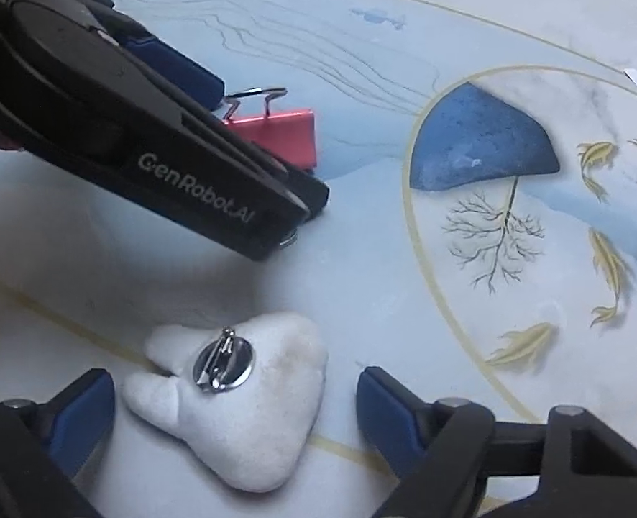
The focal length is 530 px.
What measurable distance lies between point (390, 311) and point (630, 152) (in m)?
0.180

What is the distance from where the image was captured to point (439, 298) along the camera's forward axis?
7.59 inches

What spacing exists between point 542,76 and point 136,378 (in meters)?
0.274

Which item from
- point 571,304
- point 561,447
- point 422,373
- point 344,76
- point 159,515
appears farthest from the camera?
point 344,76

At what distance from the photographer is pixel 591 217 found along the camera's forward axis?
224mm

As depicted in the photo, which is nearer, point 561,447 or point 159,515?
point 561,447

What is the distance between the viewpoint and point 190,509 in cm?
14.2

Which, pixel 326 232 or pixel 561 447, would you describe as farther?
pixel 326 232

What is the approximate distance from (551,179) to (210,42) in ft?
0.641

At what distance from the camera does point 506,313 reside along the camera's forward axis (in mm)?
191

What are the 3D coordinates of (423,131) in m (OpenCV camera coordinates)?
(0.051, -0.060, 0.246)

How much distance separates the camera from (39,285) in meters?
0.181

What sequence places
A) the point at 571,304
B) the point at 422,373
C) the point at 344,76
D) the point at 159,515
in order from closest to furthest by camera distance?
the point at 159,515 → the point at 422,373 → the point at 571,304 → the point at 344,76

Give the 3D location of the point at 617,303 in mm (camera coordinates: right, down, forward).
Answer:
(125, 18, 198)

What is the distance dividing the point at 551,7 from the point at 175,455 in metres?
0.389

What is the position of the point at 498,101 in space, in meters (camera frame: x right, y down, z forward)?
(0.098, -0.083, 0.267)

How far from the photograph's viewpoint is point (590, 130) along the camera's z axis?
0.263 meters

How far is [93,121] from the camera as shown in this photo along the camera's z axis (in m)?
0.098

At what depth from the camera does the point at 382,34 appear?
0.974ft

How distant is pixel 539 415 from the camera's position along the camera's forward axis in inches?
6.62

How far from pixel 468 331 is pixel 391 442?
79 millimetres

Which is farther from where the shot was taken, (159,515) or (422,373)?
(422,373)

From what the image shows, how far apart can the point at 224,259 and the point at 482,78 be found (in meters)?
0.183
